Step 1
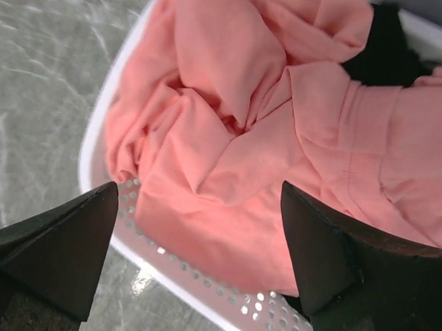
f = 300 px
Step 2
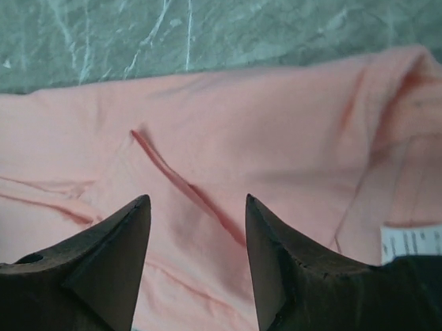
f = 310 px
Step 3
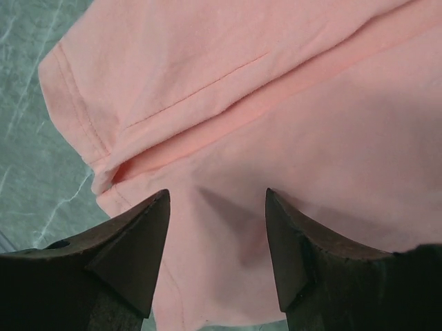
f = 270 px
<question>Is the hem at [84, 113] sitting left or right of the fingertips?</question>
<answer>left</answer>
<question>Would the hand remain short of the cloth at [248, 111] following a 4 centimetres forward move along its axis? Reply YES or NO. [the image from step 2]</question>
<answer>YES</answer>
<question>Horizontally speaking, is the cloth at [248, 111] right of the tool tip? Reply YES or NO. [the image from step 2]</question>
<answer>YES</answer>
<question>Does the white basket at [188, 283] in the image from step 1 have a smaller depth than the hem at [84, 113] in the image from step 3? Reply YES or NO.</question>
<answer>NO</answer>
